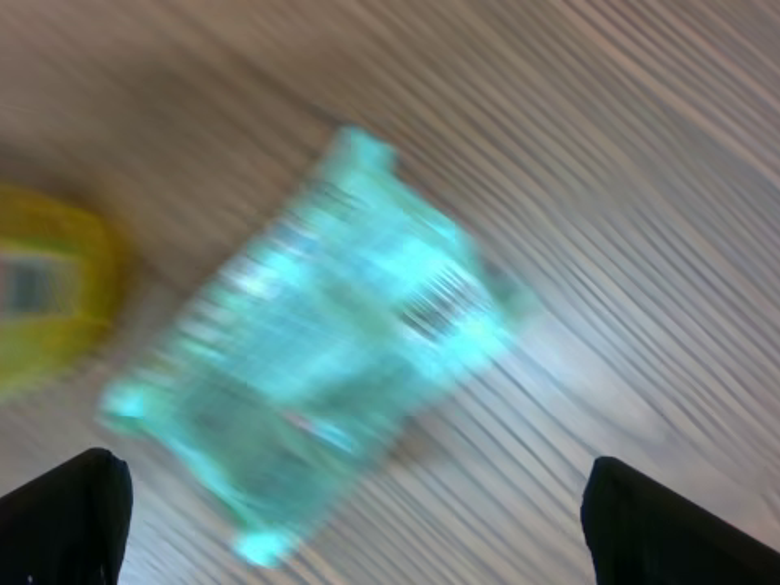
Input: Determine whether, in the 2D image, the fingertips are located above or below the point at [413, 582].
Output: above
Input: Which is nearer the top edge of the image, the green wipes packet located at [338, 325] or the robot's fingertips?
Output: the green wipes packet located at [338, 325]
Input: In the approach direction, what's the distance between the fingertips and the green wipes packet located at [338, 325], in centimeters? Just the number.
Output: 8.0
